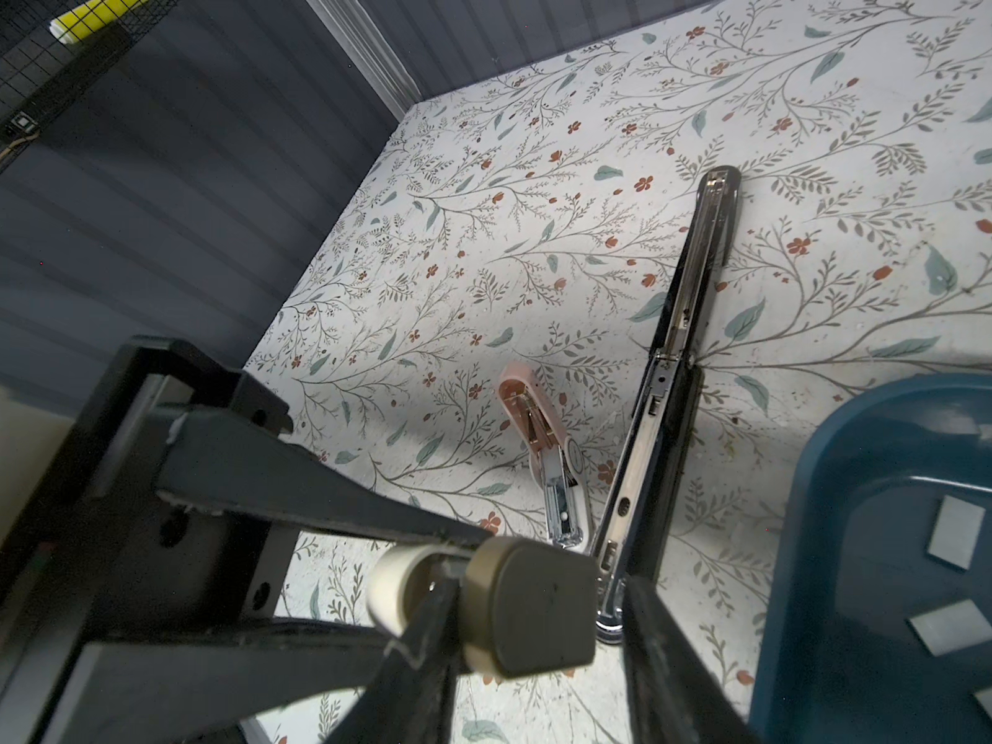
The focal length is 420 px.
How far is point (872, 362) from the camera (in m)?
0.22
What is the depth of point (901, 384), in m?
0.15
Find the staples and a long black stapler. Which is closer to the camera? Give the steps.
Staples: at (956, 532), depth ≈ 16.9 cm
Long black stapler: at (679, 360), depth ≈ 24.2 cm
Compare the depths: 16.9 < 24.2
Closer: staples
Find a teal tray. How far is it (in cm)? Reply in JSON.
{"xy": [801, 515], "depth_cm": 14.8}
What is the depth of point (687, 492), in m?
0.23
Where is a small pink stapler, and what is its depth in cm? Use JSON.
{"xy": [530, 419], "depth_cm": 25.5}
